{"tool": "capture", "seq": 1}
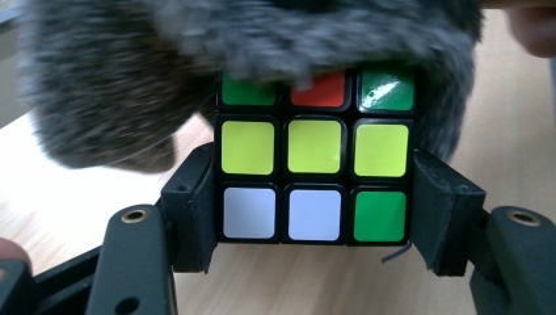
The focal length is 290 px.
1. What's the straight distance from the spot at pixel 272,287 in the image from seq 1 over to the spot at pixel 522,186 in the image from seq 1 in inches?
~6.0 in
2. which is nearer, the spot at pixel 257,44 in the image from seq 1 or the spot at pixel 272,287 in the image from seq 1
The spot at pixel 257,44 in the image from seq 1
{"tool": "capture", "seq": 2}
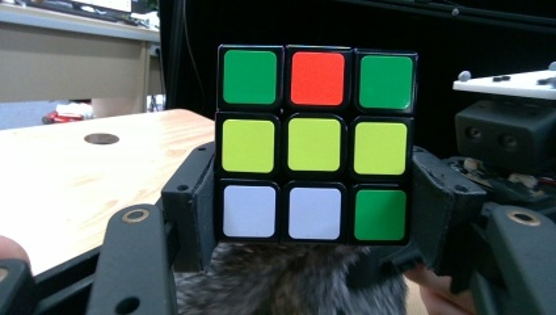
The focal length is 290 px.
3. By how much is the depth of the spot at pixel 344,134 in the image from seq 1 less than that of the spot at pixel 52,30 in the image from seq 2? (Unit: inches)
47.4 in
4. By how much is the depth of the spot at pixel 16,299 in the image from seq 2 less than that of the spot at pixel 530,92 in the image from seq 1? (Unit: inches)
6.5 in
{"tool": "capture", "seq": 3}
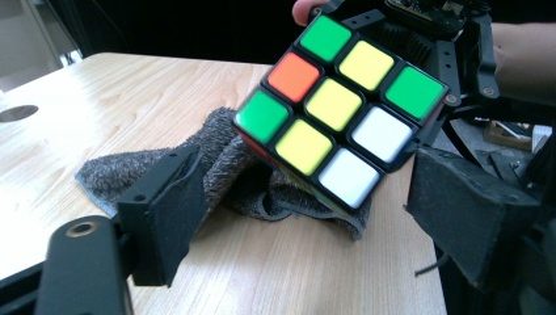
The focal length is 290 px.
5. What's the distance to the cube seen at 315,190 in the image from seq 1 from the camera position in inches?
~3.4 in
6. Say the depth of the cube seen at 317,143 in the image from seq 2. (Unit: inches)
~3.4 in
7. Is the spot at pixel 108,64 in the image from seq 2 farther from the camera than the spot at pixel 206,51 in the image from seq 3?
Yes
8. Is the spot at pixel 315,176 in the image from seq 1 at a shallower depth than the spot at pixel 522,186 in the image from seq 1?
Yes
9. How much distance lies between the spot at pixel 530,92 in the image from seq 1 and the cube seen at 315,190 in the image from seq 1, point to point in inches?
~9.1 in
